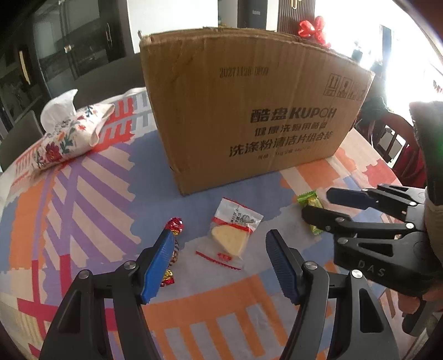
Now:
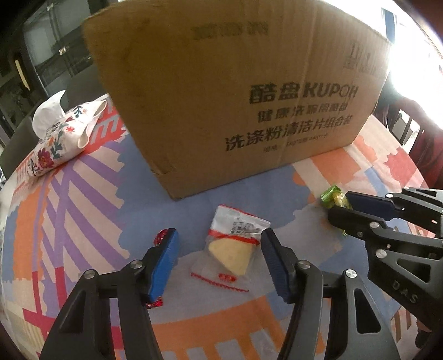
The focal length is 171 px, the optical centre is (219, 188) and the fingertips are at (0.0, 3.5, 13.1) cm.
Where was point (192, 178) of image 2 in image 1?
[201, 176]
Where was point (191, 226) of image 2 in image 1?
[196, 216]
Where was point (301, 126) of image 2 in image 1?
[287, 140]
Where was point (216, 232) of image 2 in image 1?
[218, 220]
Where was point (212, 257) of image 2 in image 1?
[214, 240]
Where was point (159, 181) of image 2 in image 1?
[174, 178]
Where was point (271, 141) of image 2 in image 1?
[263, 150]
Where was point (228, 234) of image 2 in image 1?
[229, 222]
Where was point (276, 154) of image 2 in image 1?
[267, 162]
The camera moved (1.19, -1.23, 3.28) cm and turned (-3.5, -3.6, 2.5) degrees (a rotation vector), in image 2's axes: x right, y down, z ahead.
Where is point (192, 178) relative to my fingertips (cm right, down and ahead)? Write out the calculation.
Same point in image 1: (201, 176)
Lens distortion: small
With the camera's turn undone = (201, 176) rotated by (3.5, 3.6, -2.5) degrees = (211, 166)
Parallax in x = 211 - 192 = 19 px
Pixels from centre = 211 - 219 = -8 px
Depth = (focal length * move right - pixels from centre * move ahead) / parallax = (171 * 1.19 - (-8) * 3.28) / 19 = (203.49 - (-26.24)) / 19 = 229.73 / 19 = 12.1 cm
Right of the camera = (x - centre x) * depth / focal length = (192 - 219) * 12.1 / 171 = -1.9 cm
Down from the camera = (y - centre y) * depth / focal length = (178 - 188) * 12.1 / 171 = -0.7 cm
From the fingertips = (right, down, depth) - fingertips = (-1.9, -0.7, 12.1) - (0.0, 3.5, 13.1) = (-1.9, -4.2, -1.0) cm
Is that point where the fingertips would close? no
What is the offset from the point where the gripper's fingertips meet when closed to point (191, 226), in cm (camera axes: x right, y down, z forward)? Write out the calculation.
Same point in image 1: (196, 216)
Lens distortion: small
With the camera's turn undone = (196, 216) rotated by (3.5, 3.6, -2.5) degrees = (208, 206)
Parallax in y = 206 - 226 = -20 px
Pixels from centre = 206 - 188 = 18 px
Depth = (focal length * move down - pixels from centre * move ahead) / parallax = (171 * (-1.23) - 18 * 3.28) / (-20) = (-210.33 - 59.04) / (-20) = -269.37 / (-20) = 13.5 cm
Right of the camera ~ -2.3 cm
Down from the camera ~ 3.1 cm
From the fingertips = (right, down, depth) - fingertips = (-2.3, 3.1, 13.5) - (0.0, 3.5, 13.1) = (-2.3, -0.4, 0.4) cm
Is that point where the fingertips would close? maybe
